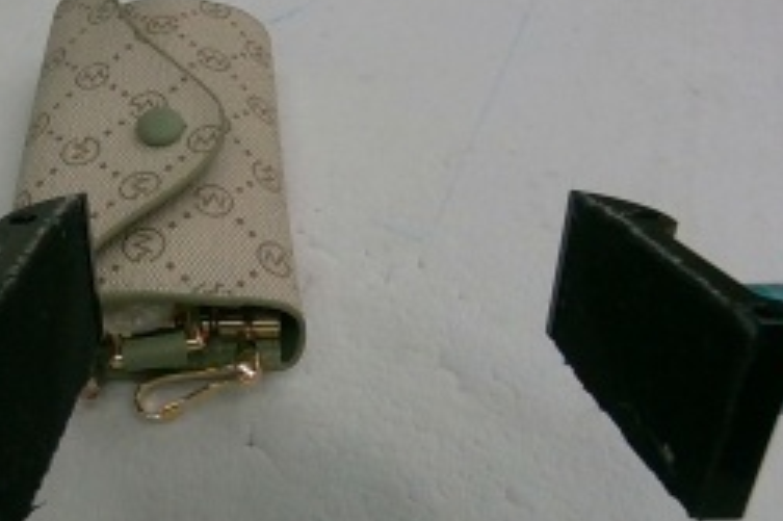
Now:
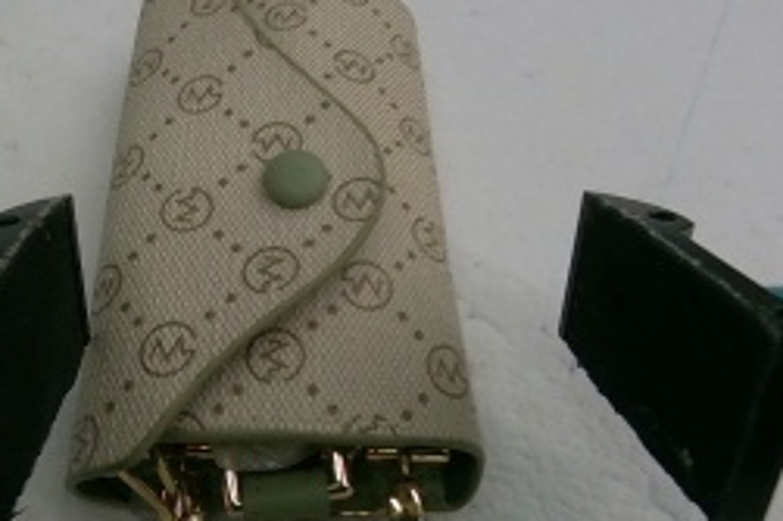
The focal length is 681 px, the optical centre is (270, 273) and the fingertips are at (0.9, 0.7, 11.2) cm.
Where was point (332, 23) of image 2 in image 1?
[198, 30]
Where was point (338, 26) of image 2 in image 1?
[202, 32]
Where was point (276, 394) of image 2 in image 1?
[143, 269]
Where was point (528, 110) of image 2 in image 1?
[363, 103]
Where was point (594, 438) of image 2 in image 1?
[401, 324]
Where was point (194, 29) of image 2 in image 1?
[90, 33]
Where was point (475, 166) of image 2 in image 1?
[319, 142]
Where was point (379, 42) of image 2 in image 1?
[235, 44]
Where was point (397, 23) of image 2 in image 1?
[251, 32]
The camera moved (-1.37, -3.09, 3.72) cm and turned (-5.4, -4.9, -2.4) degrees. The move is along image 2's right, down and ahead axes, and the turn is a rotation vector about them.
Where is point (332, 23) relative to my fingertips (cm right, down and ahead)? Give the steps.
Same point in image 1: (198, 30)
Lens distortion: small
Corrected for the turn = (198, 30) rotated by (5.4, 4.9, 2.4) degrees = (267, -45)
Disparity in y = -45 − 23 = -68 px
Pixels from centre = -45 − 273 = -318 px
Depth = (focal length × move down − pixels from centre × move ahead) / disparity = (681 × (-3.09) − (-318) × 3.72) / (-68) = (-2104.29 − (-1182.96)) / (-68) = -921.33 / (-68) = 13.5 cm
Right of the camera = (x − centre x) × depth / focal length = (332 − 270) × 13.5 / 681 = 1.2 cm
Down from the camera = (y − centre y) × depth / focal length = (23 − 273) × 13.5 / 681 = -5.0 cm
From the fingertips = (right, down, depth) − fingertips = (1.2, -5.0, 13.5) − (0.9, 0.7, 11.2) = (0.3, -5.7, 2.3) cm
Between the fingers? no
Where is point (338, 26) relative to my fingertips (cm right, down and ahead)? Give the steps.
Same point in image 1: (202, 32)
Lens distortion: small
Corrected for the turn = (202, 32) rotated by (5.4, 4.9, 2.4) degrees = (271, -43)
Disparity in y = -43 − 26 = -69 px
Pixels from centre = -43 − 273 = -316 px
Depth = (focal length × move down − pixels from centre × move ahead) / disparity = (681 × (-3.09) − (-316) × 3.72) / (-69) = (-2104.29 − (-1175.52)) / (-69) = -928.77 / (-69) = 13.5 cm
Right of the camera = (x − centre x) × depth / focal length = (338 − 270) × 13.5 / 681 = 1.3 cm
Down from the camera = (y − centre y) × depth / focal length = (26 − 273) × 13.5 / 681 = -4.9 cm
From the fingertips = (right, down, depth) − fingertips = (1.3, -4.9, 13.5) − (0.9, 0.7, 11.2) = (0.4, -5.6, 2.3) cm
Between the fingers? no
